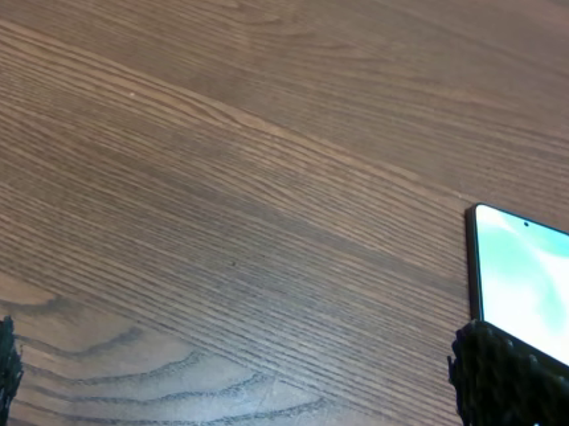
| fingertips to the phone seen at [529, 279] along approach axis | 13.8 centimetres |
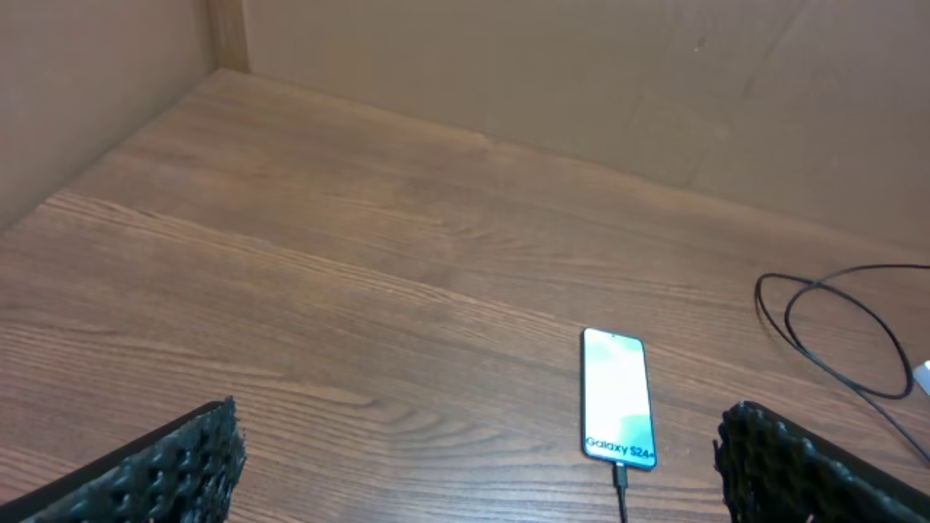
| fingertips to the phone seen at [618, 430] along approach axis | 29.1 centimetres |
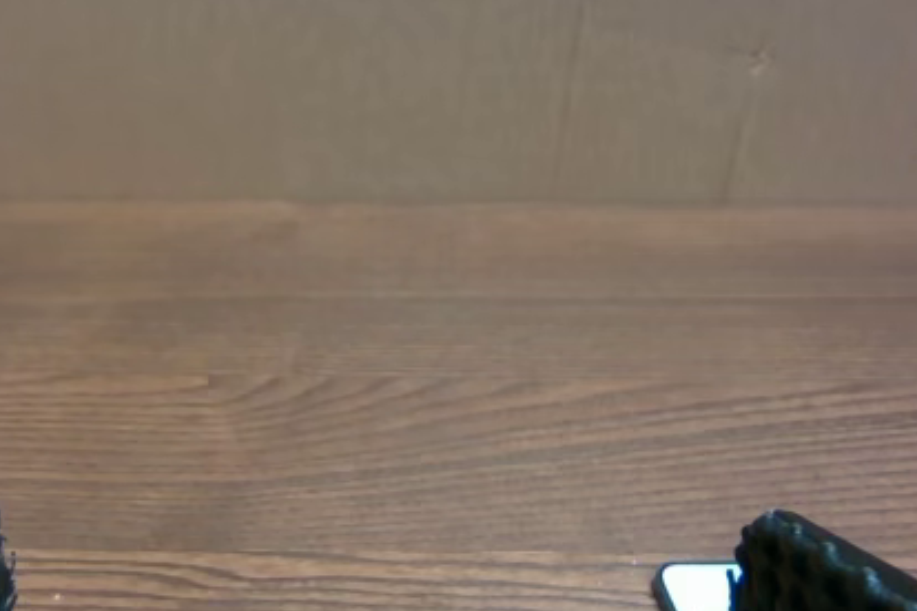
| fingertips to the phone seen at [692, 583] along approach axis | 13.0 centimetres |
